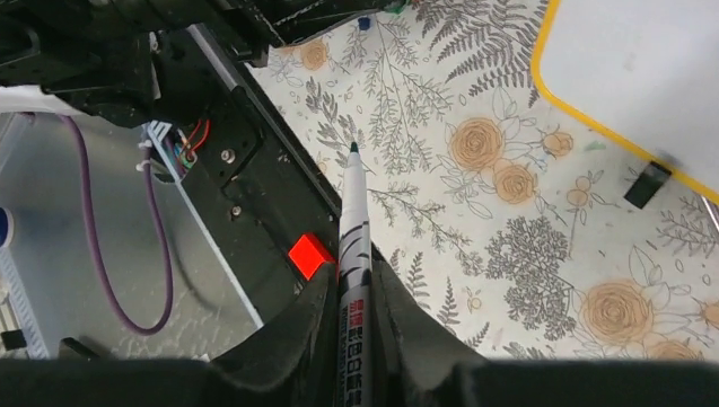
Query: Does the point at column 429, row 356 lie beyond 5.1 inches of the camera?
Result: no
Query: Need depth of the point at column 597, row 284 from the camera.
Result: 0.315 meters from the camera.
